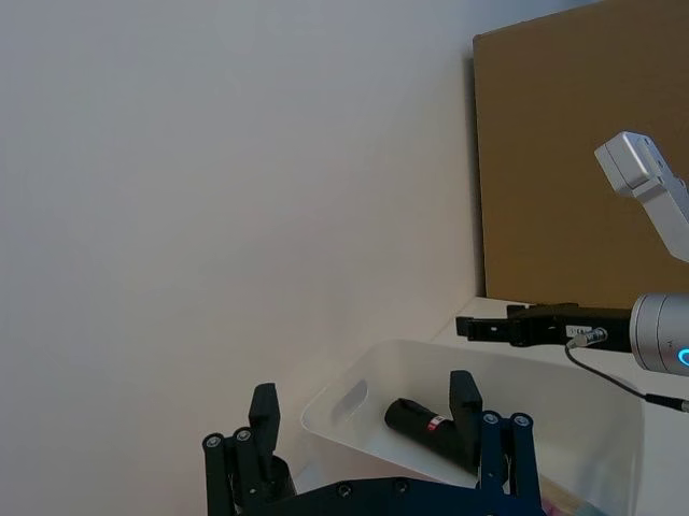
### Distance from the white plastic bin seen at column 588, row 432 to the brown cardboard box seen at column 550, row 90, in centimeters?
The brown cardboard box seen at column 550, row 90 and the white plastic bin seen at column 588, row 432 are 54.6 centimeters apart.

